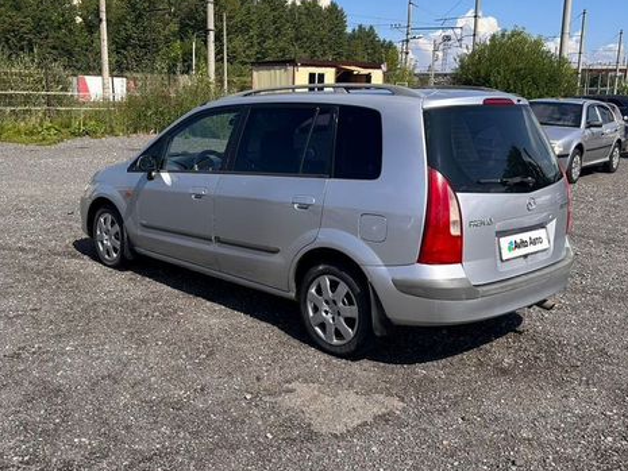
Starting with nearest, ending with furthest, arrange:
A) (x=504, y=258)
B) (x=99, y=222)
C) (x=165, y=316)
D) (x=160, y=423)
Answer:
(x=160, y=423) < (x=504, y=258) < (x=165, y=316) < (x=99, y=222)

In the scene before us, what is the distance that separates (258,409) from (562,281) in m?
2.35

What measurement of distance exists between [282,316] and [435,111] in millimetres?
2088

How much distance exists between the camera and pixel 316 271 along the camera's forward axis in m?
4.84

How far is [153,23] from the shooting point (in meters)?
66.4

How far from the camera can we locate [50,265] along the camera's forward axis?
274 inches

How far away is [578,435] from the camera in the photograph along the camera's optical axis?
3901 millimetres

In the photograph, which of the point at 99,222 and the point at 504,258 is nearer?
the point at 504,258

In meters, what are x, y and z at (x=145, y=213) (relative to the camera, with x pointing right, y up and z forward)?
(-1.50, 0.19, 6.28)

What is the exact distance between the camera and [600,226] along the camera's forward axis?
9.79 metres

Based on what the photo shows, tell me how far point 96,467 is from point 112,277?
339 centimetres

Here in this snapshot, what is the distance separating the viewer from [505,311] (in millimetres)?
4594

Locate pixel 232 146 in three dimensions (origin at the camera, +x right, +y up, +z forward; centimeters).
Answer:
(-64, 70, 556)

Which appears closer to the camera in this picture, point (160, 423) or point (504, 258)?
point (160, 423)

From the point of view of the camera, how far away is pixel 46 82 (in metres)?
24.9

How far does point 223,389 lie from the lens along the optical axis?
431cm

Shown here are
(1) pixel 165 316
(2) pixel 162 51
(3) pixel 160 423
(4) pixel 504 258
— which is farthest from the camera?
(2) pixel 162 51

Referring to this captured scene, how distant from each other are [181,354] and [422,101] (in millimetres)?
2290

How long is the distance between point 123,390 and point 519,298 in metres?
2.53

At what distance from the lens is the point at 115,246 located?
6756 millimetres

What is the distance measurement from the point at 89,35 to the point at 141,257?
7200 centimetres

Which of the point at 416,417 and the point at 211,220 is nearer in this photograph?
the point at 416,417

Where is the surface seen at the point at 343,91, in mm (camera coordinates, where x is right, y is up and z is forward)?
(207, 1025, 5077)
